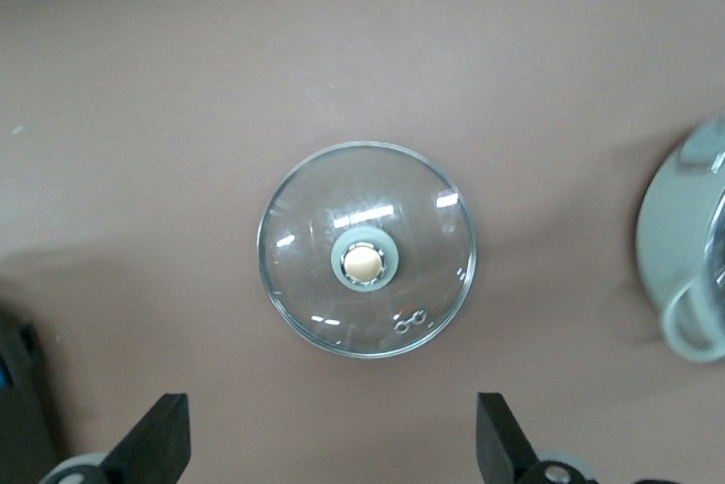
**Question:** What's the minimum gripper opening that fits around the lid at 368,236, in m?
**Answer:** Maybe 0.236 m.

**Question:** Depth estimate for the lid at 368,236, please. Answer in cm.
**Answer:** It's roughly 51.0 cm from the lens.

